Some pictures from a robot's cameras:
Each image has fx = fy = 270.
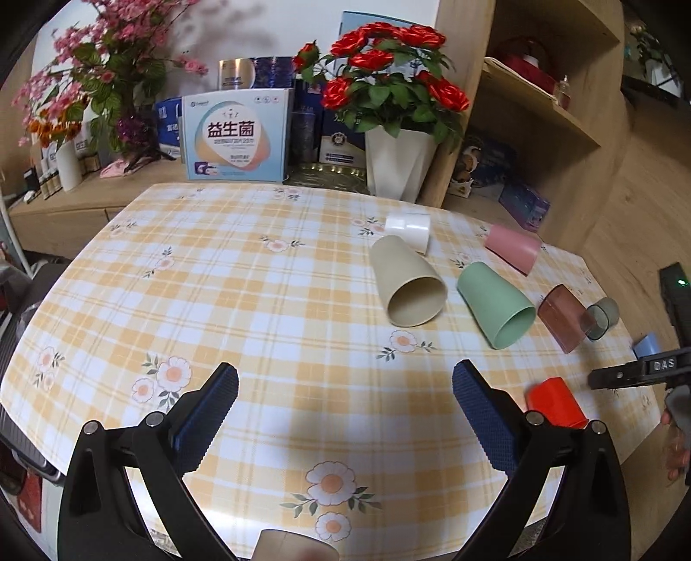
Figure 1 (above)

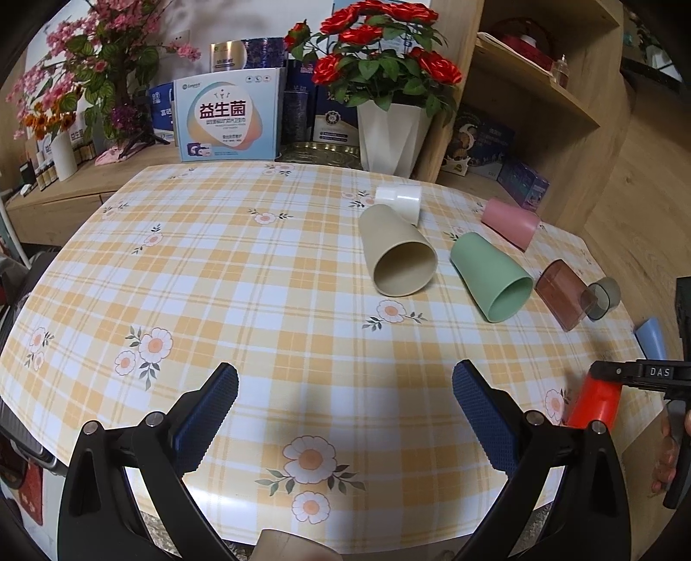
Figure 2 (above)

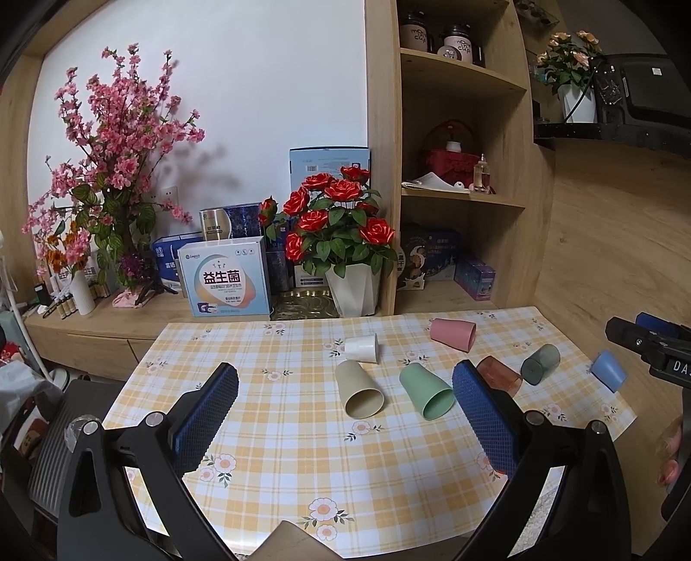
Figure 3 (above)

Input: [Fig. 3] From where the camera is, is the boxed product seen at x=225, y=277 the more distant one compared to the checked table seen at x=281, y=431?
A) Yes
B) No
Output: A
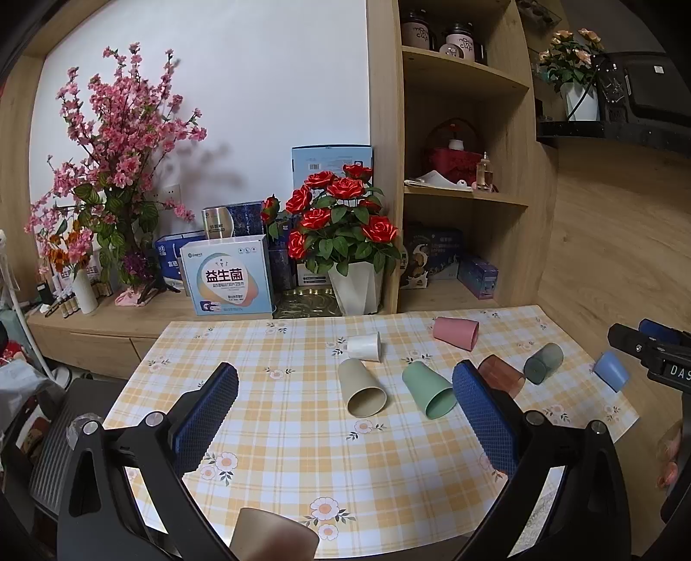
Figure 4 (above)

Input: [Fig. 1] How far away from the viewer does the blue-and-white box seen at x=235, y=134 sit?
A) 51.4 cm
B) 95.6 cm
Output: A
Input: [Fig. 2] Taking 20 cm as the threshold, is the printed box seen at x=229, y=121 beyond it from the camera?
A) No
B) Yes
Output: B
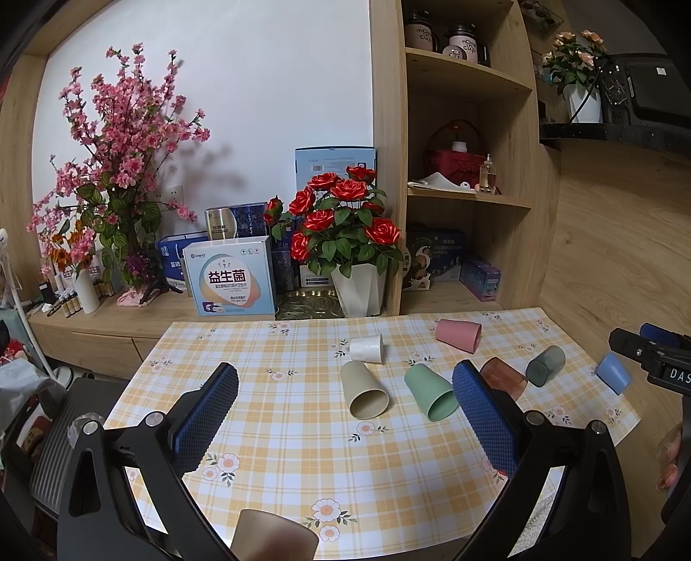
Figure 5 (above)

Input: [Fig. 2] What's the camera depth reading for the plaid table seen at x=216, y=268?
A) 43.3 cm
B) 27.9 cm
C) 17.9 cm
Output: B
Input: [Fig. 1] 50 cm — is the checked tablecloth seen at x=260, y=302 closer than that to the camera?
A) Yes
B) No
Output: A
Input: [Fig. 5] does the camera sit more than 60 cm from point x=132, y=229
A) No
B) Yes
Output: B
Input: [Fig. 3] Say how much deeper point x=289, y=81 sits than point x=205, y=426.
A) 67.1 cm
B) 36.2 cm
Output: A
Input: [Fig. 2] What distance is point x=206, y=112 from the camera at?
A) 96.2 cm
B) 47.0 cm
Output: B
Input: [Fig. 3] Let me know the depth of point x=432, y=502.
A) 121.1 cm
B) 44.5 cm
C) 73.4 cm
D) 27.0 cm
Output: D
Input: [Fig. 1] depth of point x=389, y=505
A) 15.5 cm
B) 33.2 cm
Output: A
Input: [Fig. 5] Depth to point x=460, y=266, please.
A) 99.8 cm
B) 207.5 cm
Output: A
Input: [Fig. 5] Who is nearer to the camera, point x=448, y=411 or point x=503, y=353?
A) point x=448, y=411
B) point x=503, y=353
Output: A
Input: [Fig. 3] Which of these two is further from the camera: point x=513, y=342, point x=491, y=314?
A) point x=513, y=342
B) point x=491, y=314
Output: B
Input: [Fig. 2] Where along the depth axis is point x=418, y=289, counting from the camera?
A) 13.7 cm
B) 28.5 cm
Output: B
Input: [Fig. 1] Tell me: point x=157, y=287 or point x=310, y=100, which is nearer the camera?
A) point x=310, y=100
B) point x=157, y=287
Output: B
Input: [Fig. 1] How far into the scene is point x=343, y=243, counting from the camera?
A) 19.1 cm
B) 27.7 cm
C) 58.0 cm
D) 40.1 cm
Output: D
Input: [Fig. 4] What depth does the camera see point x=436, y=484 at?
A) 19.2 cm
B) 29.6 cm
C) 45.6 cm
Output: B
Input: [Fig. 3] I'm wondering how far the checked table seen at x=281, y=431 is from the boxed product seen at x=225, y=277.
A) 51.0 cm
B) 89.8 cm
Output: A
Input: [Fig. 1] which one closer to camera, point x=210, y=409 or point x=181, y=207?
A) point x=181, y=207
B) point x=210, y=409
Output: B
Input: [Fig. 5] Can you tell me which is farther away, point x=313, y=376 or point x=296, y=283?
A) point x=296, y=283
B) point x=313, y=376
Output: A
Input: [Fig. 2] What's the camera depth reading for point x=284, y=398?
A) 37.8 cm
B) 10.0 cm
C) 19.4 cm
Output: C
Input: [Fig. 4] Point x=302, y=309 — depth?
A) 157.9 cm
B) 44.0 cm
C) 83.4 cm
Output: C
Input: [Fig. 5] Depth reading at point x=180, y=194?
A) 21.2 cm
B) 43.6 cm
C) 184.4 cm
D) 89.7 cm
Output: D
